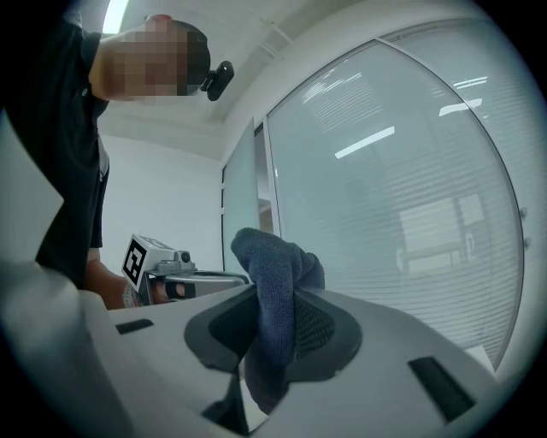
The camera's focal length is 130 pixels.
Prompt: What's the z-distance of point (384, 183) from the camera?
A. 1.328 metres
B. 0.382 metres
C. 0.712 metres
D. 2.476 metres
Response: B

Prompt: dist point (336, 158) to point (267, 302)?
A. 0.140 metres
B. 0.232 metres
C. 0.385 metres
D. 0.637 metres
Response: D

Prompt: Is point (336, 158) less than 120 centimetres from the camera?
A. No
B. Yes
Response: B

